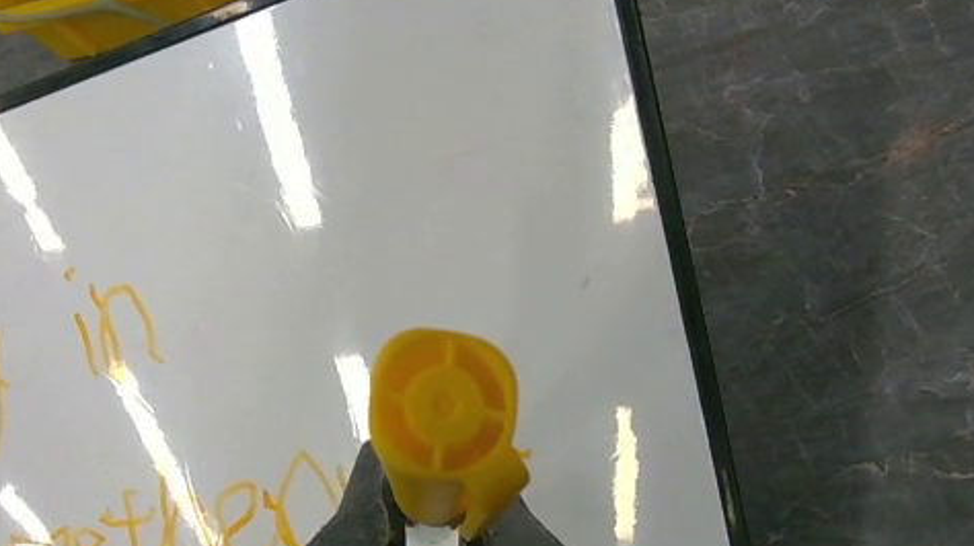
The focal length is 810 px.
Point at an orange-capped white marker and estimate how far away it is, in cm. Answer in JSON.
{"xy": [444, 409], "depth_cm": 7.5}
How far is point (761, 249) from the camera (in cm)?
34.6
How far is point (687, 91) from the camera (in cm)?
39.0
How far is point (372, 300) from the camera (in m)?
0.262
